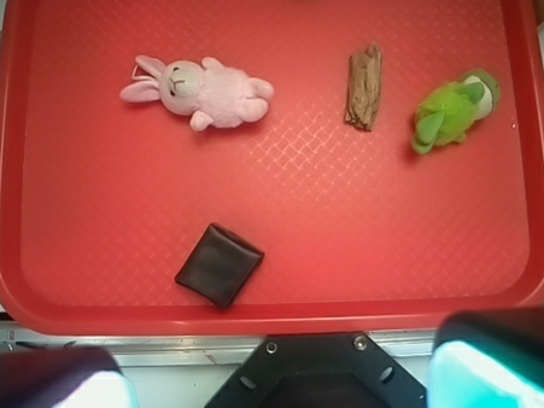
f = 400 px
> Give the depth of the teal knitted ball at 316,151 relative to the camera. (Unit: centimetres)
I can't tell, because I don't see any teal knitted ball.
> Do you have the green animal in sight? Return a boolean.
true
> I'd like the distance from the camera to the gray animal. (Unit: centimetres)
I'd need a view that shows the gray animal, and this one doesn't.
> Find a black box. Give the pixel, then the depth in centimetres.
218,264, 26.8 centimetres
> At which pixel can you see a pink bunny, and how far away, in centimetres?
204,92, 27.9 centimetres
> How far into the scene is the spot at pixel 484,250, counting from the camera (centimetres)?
28.6 centimetres
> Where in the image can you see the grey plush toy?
This photo doesn't show any grey plush toy.
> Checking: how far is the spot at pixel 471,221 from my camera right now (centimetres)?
28.9 centimetres
